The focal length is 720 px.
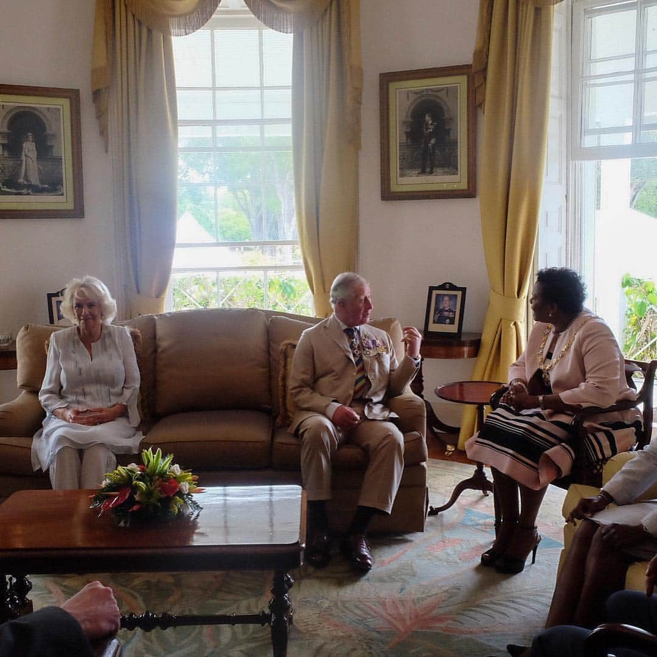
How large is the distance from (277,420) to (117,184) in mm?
2323

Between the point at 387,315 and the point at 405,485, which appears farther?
the point at 387,315

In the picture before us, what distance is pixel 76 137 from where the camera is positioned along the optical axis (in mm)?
4859

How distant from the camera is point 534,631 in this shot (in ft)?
7.87

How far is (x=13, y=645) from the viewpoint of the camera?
1.23 m

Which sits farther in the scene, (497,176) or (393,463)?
(497,176)

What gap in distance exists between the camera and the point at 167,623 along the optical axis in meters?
2.17

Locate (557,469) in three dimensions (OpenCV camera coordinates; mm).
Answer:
(864, 534, 2732)

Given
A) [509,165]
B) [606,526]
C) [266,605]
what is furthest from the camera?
[509,165]

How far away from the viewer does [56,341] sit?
11.1 feet

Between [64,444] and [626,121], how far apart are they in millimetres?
3792

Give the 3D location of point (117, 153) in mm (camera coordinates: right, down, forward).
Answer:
(-1425, -1179, 4879)

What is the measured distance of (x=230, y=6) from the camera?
4.92 meters

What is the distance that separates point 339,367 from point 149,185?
2.27m

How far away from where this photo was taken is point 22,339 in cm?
363

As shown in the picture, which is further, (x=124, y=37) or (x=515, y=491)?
(x=124, y=37)

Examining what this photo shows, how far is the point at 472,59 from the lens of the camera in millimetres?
4680

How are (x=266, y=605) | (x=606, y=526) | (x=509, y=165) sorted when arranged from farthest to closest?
(x=509, y=165)
(x=266, y=605)
(x=606, y=526)

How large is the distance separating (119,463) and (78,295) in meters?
0.81

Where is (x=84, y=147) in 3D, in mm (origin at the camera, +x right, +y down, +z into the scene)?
(-1654, -1228, 4914)

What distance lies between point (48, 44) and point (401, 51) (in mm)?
2345

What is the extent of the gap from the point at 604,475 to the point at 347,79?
3.24m

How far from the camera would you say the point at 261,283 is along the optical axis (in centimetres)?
518
